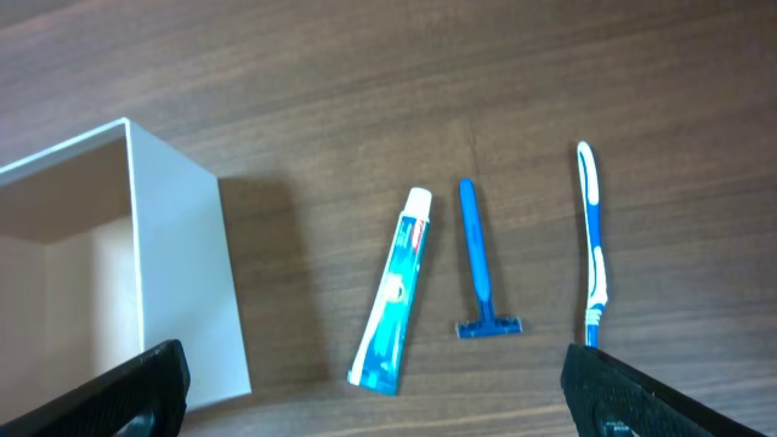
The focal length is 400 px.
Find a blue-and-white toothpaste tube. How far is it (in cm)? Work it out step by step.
Position in the image: (373, 374)
Opposite edges: (371, 388), (430, 192)
Span in pixels = √((430 − 371)² + (388 − 192)²) = 205 px
Physical span ≈ 14.4 cm
Distance = focal length × physical span / span in pixels = 400 × 14.4 / 205 = 28.1 cm
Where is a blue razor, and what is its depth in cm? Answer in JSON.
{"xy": [505, 325], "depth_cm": 25.8}
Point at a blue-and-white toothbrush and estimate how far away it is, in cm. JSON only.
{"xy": [586, 165], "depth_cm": 28.0}
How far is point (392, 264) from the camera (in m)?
0.28
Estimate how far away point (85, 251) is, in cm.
35.5
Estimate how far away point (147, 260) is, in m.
0.24
